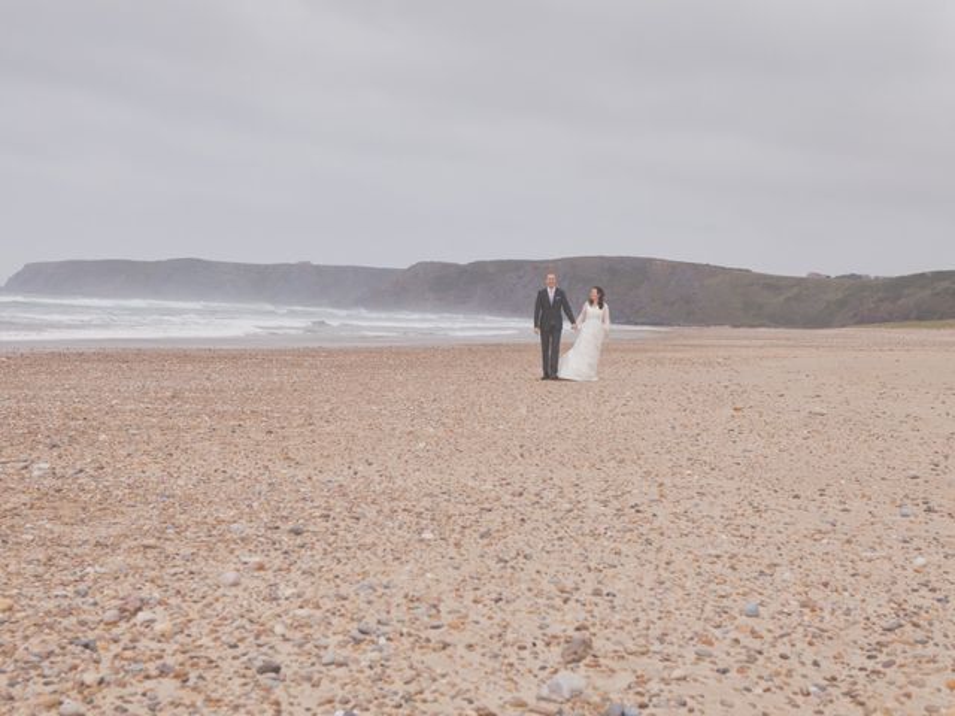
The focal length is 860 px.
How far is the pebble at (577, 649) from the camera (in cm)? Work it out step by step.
Edge pixels: (562, 649), (592, 649)
Physical size ≈ 13.2 cm
Size in pixels = 592 - 562 = 30 px
Depth = focal length × physical size / size in pixels = 860 × 13.2 / 30 = 378.4 cm
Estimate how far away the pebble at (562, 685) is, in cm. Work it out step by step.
Edge pixels: (541, 686), (586, 686)
Physical size ≈ 17.7 cm
Size in pixels = 586 - 541 = 45 px
Depth = focal length × physical size / size in pixels = 860 × 17.7 / 45 = 338.3 cm
